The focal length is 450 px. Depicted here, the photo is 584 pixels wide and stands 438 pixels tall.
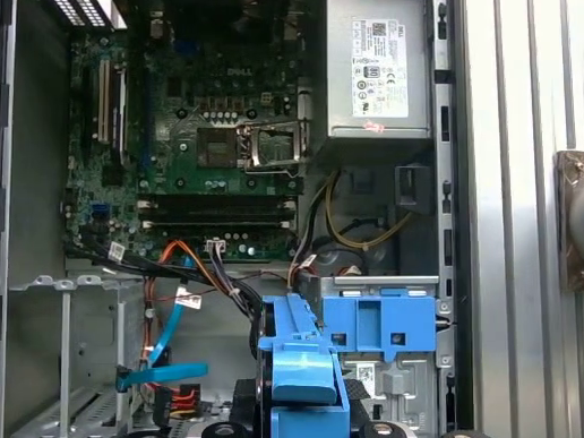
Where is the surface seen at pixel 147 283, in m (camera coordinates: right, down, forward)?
(-0.133, 0.060, 0.406)

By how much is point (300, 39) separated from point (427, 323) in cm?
31.9

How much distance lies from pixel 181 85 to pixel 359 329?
31.7 centimetres

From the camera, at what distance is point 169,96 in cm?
47.4

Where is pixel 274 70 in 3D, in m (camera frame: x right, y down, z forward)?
(-0.019, -0.159, 0.485)

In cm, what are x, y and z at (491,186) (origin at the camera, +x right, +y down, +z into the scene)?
(22.6, -3.7, 52.2)

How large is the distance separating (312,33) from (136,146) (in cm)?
19.7

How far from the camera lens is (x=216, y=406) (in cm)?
44.7

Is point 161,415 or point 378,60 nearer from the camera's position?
point 161,415

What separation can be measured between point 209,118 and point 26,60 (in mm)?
177

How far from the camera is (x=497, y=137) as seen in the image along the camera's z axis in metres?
0.524

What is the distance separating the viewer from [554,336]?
1.682 ft

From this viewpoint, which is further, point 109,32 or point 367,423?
point 109,32

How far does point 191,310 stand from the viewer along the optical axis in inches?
18.54

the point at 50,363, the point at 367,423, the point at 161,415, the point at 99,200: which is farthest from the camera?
the point at 99,200

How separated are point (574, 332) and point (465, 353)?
0.889 feet

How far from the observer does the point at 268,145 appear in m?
0.476

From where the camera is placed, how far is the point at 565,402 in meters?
0.509

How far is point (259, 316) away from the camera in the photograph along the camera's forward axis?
39.3 cm

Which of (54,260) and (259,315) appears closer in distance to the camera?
(259,315)

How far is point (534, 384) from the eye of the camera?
50.7cm

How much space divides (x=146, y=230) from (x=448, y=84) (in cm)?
31.1

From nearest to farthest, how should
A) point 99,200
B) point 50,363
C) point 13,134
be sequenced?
point 13,134 → point 50,363 → point 99,200
